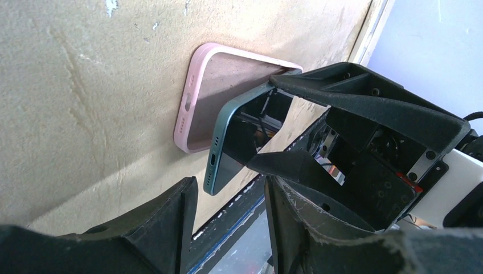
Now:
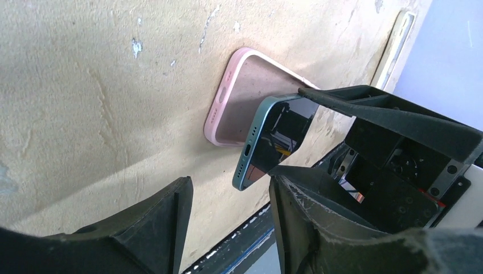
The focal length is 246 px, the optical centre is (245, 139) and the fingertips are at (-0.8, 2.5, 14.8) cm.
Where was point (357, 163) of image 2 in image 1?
[338, 143]
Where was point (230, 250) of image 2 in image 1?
[216, 230]
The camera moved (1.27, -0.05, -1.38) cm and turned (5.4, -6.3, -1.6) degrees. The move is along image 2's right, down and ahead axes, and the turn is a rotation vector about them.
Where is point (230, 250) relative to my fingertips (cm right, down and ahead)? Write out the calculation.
Match in image 1: (216, 230)
Lens distortion: small
Without the rotation = (216, 230) rotated by (-5.4, 6.3, 1.6) degrees = (240, 256)
Shift in x = 240 - 230 = 10 px
Pixels from centre = 240 - 245 = -5 px
Depth = (focal length * move right - pixels from centre * move ahead) / shift = (246 * 1.27 - (-5) * (-1.38)) / 10 = (312.42 - 6.9) / 10 = 305.52 / 10 = 30.6 cm
Right of the camera = (x - centre x) * depth / focal length = (230 - 245) * 30.6 / 246 = -1.9 cm
Down from the camera = (y - centre y) * depth / focal length = (250 - 139) * 30.6 / 246 = 13.8 cm
Offset = (right, down, depth) - fingertips = (-1.9, 13.8, 30.6) - (-0.8, 2.5, 14.8) = (-1.1, 11.3, 15.8) cm
Is that point where the fingertips would close? no
